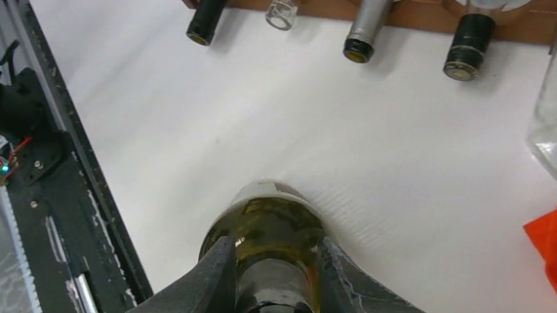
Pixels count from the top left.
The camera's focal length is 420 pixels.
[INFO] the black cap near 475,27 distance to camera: 0.338 meters
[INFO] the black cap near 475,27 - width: 0.026 meters
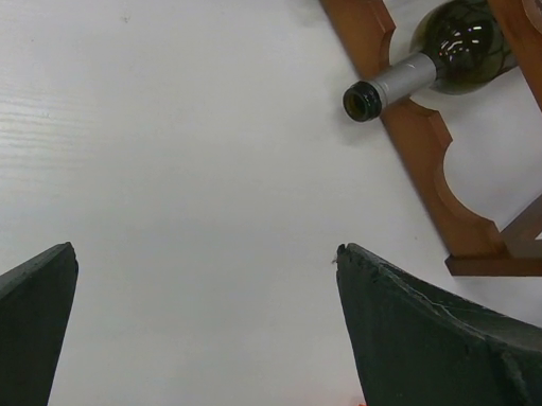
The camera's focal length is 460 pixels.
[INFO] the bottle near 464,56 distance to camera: 0.344 meters
